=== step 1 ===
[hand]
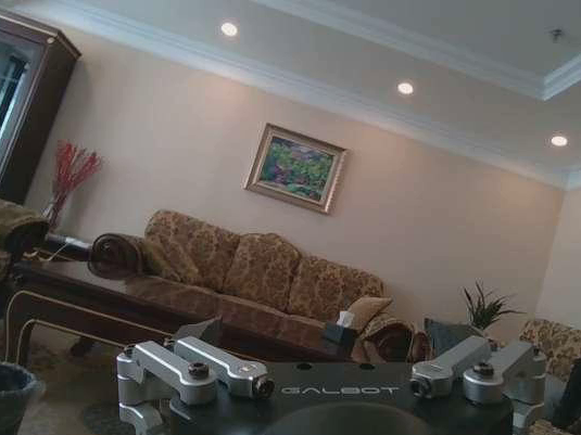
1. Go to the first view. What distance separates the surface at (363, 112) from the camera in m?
4.11 metres
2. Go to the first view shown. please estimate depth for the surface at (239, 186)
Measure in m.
3.96 metres
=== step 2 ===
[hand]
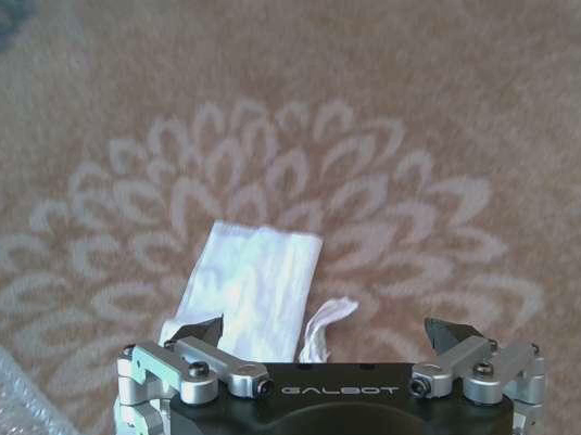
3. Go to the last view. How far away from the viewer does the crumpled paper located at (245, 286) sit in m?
0.32 metres
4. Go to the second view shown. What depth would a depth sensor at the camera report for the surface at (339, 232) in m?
0.35 metres
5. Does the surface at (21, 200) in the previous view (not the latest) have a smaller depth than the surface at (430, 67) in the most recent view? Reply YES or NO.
NO
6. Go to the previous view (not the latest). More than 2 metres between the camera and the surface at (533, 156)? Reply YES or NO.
YES
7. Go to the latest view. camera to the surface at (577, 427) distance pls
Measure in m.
0.26 metres
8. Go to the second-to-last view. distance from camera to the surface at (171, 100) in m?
4.00 metres
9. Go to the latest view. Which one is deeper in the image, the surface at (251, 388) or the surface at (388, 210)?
the surface at (388, 210)
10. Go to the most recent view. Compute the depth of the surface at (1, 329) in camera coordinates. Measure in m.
0.34 metres
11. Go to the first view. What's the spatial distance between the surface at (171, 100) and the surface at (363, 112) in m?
1.81 metres
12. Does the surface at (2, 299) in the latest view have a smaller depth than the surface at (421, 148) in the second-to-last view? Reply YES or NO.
YES
